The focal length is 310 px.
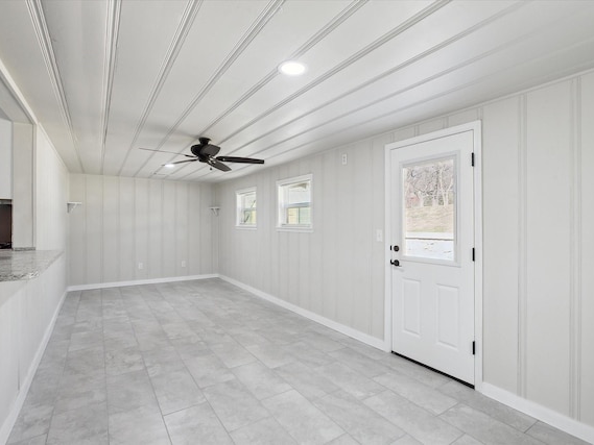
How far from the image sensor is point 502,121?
2454 millimetres

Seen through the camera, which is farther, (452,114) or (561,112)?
(452,114)

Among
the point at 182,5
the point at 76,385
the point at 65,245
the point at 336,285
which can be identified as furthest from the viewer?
the point at 65,245

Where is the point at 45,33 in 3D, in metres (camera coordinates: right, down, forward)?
(-1.34, -1.01, 1.66)

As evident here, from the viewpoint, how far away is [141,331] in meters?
3.94

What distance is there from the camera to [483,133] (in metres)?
2.58

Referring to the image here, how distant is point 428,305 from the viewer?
298cm

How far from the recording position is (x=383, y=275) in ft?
11.3

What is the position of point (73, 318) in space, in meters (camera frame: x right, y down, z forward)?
(-3.22, 1.38, 4.48)

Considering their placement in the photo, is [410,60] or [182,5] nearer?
[182,5]

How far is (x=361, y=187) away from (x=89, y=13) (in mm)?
2895

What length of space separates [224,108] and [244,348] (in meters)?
2.51

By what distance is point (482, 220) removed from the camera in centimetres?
259

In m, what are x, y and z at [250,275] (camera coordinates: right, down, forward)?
(-0.95, 1.08, 6.29)

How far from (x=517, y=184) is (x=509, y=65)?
90cm

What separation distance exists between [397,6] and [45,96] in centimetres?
266

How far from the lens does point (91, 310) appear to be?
4.90 metres

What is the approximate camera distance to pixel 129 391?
2561mm

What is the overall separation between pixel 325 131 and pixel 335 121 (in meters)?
0.35

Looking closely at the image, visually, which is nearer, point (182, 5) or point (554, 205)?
point (182, 5)

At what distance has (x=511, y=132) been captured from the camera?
94.5 inches

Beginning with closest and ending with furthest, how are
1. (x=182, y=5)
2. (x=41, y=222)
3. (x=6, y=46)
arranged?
(x=182, y=5) < (x=6, y=46) < (x=41, y=222)

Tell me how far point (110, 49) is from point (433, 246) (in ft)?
9.64
